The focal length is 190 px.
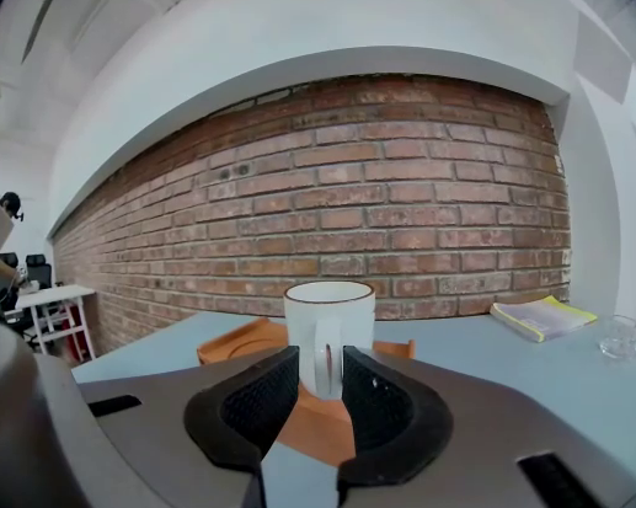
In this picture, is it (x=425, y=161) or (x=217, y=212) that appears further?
(x=217, y=212)

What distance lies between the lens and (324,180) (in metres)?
0.455

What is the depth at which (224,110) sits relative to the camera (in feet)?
1.652

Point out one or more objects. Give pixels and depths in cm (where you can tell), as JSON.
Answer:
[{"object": "yellow-edged book", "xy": [541, 314]}, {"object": "white cup", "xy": [330, 332]}, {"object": "small glass", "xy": [620, 337]}, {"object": "orange tray", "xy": [245, 340], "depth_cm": 23.4}]

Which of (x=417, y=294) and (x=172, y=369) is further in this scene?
(x=417, y=294)

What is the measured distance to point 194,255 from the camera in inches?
21.66

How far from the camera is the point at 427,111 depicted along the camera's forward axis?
1.271ft

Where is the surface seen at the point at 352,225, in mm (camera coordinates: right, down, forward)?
(84, -69, 447)

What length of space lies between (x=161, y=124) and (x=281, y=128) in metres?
0.449

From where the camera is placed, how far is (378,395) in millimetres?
68

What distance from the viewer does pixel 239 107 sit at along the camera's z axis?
0.493 m

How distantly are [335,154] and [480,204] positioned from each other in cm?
39.3

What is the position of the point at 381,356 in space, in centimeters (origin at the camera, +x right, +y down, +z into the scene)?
(3.5, 5.5, 9.1)

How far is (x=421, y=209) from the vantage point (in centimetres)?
41.1

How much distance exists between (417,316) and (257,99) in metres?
0.790

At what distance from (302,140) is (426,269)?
0.464 meters

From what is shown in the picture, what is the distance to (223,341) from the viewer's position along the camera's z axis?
21.8cm

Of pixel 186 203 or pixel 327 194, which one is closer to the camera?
pixel 327 194
